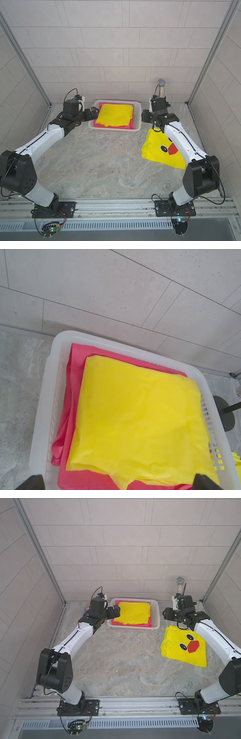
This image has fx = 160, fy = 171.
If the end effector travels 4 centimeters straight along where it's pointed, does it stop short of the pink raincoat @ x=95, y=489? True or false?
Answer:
true
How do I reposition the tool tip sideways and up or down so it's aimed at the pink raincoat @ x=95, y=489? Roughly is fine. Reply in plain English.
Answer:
3 centimeters to the left and 12 centimeters down to line up with the pink raincoat @ x=95, y=489.
